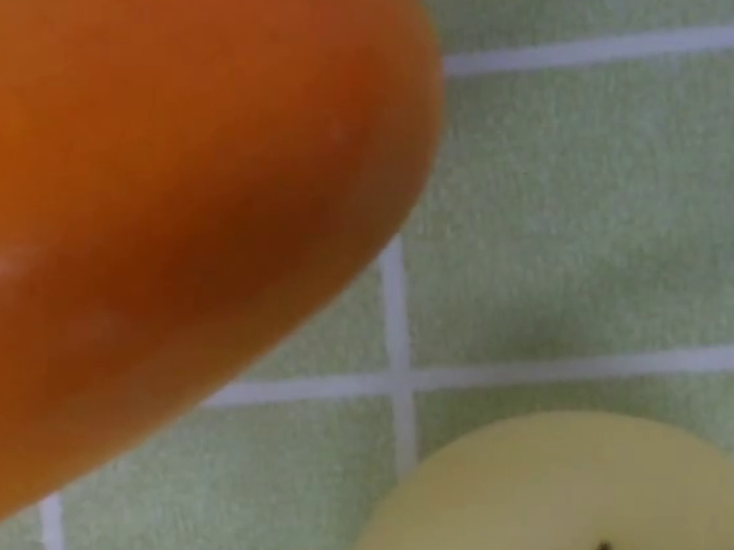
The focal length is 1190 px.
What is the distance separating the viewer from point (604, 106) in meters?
0.16

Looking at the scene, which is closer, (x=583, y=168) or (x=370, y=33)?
(x=370, y=33)

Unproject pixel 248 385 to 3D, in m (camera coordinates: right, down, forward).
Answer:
(-0.016, 0.015, 0.159)

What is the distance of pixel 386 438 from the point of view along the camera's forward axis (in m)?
0.16

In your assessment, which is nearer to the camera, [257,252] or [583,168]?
[257,252]

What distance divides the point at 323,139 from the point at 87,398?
35 mm

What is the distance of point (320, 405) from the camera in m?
0.16

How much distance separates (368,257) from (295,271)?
1.2 cm

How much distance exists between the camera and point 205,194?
0.11m

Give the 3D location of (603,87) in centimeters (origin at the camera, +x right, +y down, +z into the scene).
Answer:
(3.0, -2.4, 16.1)

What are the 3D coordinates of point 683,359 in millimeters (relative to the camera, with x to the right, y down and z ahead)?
(41, 11, 161)

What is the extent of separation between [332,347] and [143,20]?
0.208 feet

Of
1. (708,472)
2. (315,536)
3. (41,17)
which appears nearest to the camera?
(41,17)

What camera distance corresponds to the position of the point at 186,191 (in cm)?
11.1

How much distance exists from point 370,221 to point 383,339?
0.04 meters

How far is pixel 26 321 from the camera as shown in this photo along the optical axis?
11.0cm

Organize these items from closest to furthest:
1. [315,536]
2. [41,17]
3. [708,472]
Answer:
[41,17] < [708,472] < [315,536]

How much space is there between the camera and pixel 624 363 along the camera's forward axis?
161mm

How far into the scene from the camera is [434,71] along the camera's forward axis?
0.424 ft

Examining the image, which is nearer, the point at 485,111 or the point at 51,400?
the point at 51,400

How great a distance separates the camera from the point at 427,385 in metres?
0.16

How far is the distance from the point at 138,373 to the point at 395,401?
50 mm

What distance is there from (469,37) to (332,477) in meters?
0.06
